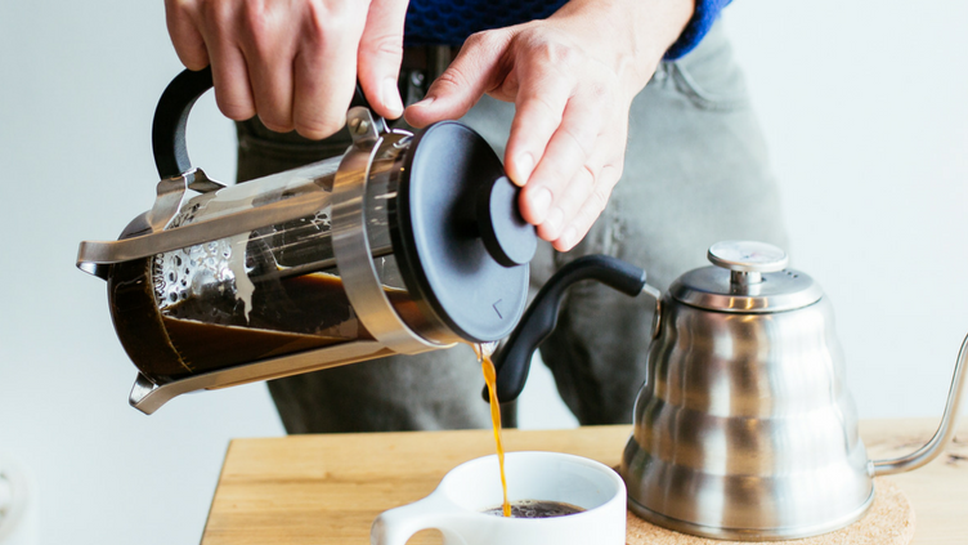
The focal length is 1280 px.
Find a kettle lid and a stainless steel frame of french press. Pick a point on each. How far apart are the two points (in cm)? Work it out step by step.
Kettle lid: pixel (747, 280), depth ≈ 78.1 cm
Stainless steel frame of french press: pixel (276, 213), depth ≈ 61.4 cm
Gap in the image plane ≈ 26.9 cm
Depth gap = 78.1 − 61.4 = 16.7 cm
Straight-line distance = √(gap in the image plane² + depth gap²) = √(26.9² + 16.7²) = 31.7 cm
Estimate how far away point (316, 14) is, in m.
0.627
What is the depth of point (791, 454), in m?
0.780
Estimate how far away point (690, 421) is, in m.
0.792
